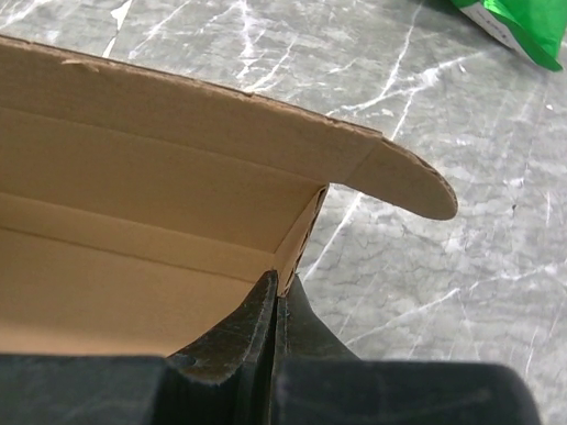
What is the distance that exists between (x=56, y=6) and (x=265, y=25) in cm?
14.6

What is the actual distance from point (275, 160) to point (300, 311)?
0.04 metres

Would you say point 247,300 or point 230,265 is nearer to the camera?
point 247,300

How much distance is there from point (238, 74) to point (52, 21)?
0.431ft

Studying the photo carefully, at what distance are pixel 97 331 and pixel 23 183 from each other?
0.270 feet

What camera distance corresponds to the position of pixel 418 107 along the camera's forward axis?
0.32m

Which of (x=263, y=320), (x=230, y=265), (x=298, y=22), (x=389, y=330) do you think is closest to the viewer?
(x=263, y=320)

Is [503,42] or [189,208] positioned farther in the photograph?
[503,42]

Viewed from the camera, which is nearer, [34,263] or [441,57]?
[34,263]

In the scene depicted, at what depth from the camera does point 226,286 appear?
234 millimetres

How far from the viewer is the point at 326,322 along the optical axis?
0.810ft

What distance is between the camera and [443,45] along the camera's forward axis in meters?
0.35

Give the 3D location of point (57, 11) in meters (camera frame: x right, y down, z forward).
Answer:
(-0.156, -0.139, 0.306)

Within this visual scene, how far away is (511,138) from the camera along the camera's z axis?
32.2 cm

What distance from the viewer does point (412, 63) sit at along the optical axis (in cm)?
33.7

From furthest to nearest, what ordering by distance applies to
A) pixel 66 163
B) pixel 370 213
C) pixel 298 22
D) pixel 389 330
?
pixel 298 22 → pixel 370 213 → pixel 389 330 → pixel 66 163

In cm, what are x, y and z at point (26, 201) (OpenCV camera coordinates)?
(-11.2, -0.5, 19.0)

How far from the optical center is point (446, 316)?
25.9 centimetres

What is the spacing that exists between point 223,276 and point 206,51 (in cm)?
16.9

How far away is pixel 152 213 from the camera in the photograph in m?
0.17

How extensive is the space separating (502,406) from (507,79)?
377 mm

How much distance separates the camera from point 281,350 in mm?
81

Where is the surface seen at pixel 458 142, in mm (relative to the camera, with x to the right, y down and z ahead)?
(128, -51, 314)
